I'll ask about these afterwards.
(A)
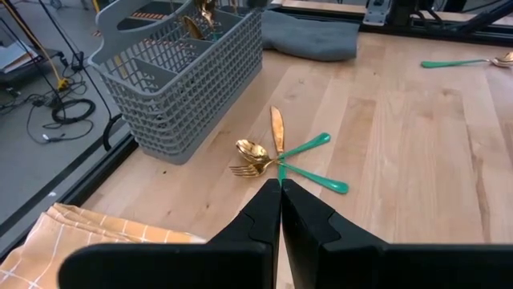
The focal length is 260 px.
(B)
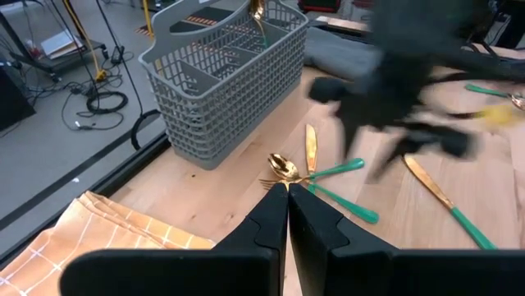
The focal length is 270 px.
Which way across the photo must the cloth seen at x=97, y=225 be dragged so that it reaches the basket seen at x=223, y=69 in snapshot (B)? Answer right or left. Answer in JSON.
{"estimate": "right"}

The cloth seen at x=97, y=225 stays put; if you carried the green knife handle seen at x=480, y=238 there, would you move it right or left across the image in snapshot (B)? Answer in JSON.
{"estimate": "left"}

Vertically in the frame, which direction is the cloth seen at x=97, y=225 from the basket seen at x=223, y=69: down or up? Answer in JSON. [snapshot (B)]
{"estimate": "down"}

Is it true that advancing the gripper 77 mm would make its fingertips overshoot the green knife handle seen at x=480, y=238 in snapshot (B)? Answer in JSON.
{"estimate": false}

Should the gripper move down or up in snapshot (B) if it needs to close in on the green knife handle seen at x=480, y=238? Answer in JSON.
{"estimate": "down"}

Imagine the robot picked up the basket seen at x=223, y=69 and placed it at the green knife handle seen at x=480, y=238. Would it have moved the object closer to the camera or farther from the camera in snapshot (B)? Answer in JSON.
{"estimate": "closer"}

